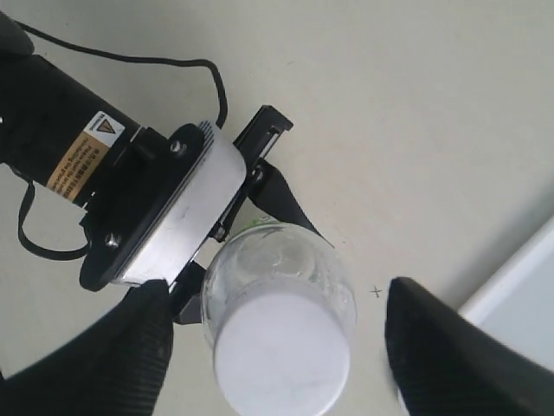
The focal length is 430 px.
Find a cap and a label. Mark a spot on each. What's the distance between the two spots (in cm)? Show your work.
Cap: pixel (281, 348), depth: about 12.1 cm
Label: pixel (83, 156), depth: about 20.7 cm
Difference in the image plane: about 11.2 cm
Depth difference = 20.7 - 12.1 = 8.6 cm
Total distance = sqrt(difference in the image plane^2 + depth difference^2) = sqrt(11.2^2 + 8.6^2) = 14.1 cm
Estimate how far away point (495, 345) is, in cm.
8.3
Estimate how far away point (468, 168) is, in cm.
33.5
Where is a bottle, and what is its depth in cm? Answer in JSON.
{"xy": [280, 303], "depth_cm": 12.2}
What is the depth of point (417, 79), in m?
0.347
